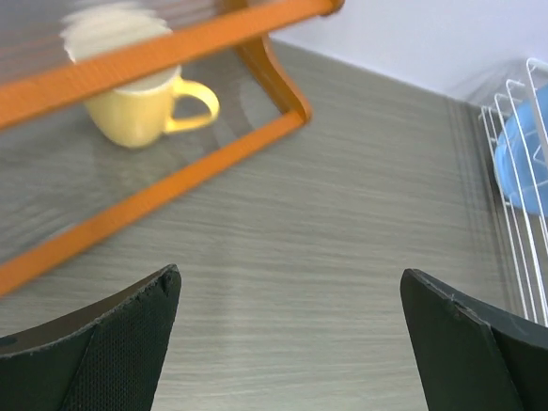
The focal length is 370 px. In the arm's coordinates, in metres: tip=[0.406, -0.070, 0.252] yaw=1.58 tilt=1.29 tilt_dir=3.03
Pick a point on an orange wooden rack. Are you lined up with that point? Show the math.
Orange wooden rack: at (241, 28)
Going straight down, the gripper lands at: (203, 334)
Error right in the picture ≈ -0.018 m (as if seen from straight overhead; perspective puts the point's pixel right of the landing spot)
Error up in the picture ≈ 0.201 m
Picture right, in the arm's axes = (cos(yaw), sin(yaw)) = (cos(1.58), sin(1.58)) = (-0.009, 1.000)
Picture up, in the arm's axes = (-sin(yaw), cos(yaw)) = (-1.000, -0.009)
Move = error right · picture right + error up · picture up = -0.018 · (-0.009, 1.000) + 0.201 · (-1.000, -0.009) = (-0.201, -0.020) m
Target = tip + move = (0.406, -0.070) + (-0.201, -0.020) = (0.205, -0.090) m
Length of the move = √((-0.201)² + (-0.020)²) = 0.202 m
Lined up (within 0.02 m)? 0.202 ≥ 0.02, so no
